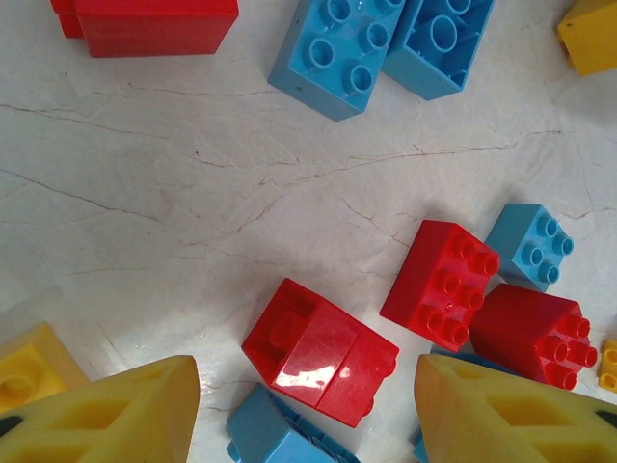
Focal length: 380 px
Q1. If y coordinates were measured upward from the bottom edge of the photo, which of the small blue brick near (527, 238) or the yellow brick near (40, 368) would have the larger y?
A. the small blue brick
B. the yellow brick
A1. A

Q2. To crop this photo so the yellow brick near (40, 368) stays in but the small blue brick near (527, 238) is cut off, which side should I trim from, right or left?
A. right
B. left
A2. A

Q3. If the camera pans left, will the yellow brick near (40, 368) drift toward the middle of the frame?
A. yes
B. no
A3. A

